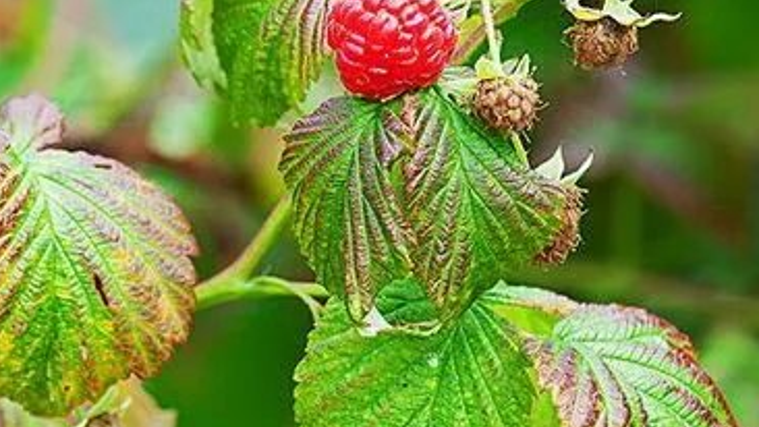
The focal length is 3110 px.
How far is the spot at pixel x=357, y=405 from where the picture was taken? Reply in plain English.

That's 0.463 m.

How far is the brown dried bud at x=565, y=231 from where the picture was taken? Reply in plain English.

That's 0.456 m.

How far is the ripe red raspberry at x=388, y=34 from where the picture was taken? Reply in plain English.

That's 0.447 m.

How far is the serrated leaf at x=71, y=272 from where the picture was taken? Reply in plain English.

That's 0.461 m.

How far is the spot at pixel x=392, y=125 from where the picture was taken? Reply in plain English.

That's 0.452 m.

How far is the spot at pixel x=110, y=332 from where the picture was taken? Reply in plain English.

That's 0.461 m.

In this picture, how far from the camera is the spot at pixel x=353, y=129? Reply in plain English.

Its depth is about 0.454 m.

